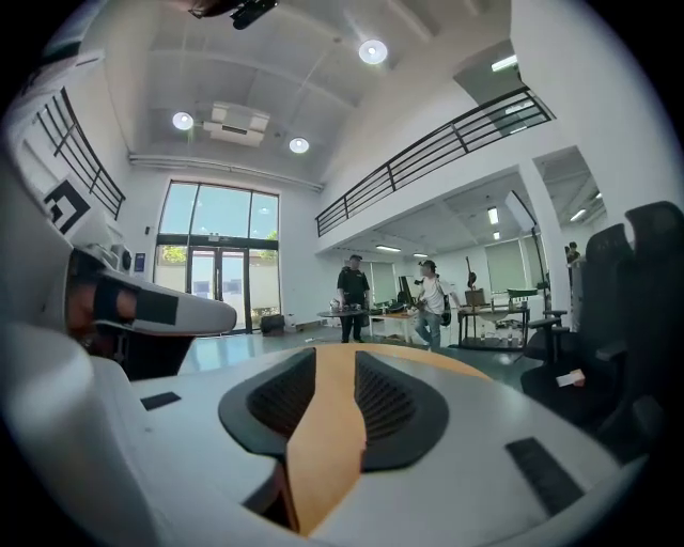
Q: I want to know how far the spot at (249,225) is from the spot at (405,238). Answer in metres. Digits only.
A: 4.63
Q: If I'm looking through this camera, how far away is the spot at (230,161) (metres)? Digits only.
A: 3.55
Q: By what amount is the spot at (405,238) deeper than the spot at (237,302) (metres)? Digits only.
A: 0.87
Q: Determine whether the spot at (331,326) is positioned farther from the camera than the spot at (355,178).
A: Yes.
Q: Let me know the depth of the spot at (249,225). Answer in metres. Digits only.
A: 4.20
